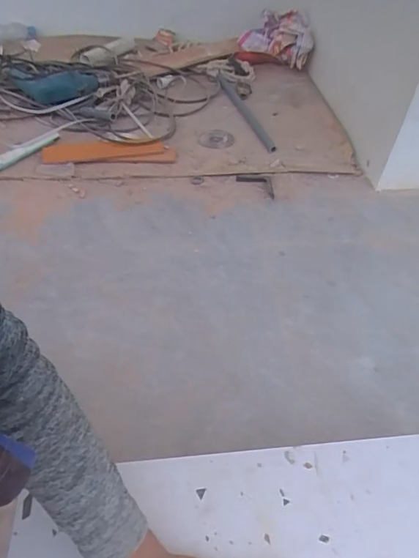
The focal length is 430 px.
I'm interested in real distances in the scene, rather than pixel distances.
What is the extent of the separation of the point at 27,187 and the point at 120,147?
0.258 m

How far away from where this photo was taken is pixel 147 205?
0.978m

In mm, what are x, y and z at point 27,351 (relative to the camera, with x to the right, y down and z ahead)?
(-160, 63, 373)

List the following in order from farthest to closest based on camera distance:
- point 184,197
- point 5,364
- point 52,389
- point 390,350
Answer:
point 184,197, point 390,350, point 52,389, point 5,364

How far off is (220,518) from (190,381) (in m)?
0.253

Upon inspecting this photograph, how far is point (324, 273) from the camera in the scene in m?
0.868

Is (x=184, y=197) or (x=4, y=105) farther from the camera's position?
(x=4, y=105)

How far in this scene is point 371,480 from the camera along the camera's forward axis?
49.1 cm

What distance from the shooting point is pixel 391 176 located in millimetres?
1122

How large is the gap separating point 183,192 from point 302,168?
1.033 feet

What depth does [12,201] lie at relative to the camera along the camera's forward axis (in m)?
0.988

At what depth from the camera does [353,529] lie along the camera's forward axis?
45.6 centimetres

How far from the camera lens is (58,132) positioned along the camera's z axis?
111.2cm

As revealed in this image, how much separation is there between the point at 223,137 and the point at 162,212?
344 mm

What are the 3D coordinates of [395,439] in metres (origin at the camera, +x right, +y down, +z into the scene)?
(0.230, 0.199, 0.526)

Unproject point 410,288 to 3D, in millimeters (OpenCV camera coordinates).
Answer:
(396, 19, 837)

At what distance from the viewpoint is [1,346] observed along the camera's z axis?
0.333 m

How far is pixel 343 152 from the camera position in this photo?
3.692 feet

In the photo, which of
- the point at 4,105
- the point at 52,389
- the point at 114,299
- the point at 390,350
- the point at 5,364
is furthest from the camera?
the point at 4,105

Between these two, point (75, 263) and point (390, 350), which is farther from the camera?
point (75, 263)

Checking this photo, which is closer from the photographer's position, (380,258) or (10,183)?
(380,258)

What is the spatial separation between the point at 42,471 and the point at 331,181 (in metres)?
0.949

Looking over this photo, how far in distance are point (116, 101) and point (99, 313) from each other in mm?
729
